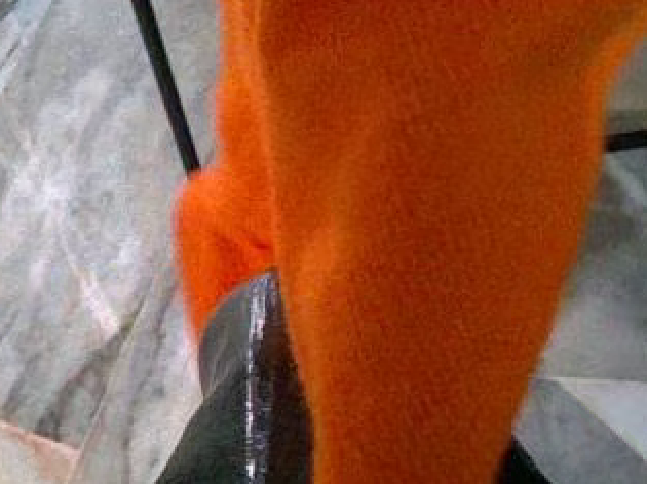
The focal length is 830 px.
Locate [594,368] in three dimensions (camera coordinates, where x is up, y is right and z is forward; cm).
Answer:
(-11.9, 25.0, 79.5)

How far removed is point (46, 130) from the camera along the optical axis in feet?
3.28

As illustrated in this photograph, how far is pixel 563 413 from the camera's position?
0.78 m

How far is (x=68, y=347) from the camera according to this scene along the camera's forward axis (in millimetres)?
871

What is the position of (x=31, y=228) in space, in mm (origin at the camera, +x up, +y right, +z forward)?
(15, -339, 941)

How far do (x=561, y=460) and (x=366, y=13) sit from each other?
0.76 m

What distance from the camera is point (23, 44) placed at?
1.06 meters

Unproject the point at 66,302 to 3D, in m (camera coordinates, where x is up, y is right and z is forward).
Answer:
(-0.067, -0.284, 0.894)

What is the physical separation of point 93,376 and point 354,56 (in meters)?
0.84

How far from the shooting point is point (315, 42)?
0.06 m

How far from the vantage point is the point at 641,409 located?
775 millimetres

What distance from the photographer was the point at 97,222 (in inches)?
36.73

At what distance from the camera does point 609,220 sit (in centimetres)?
85.5

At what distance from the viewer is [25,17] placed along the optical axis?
108.4 centimetres
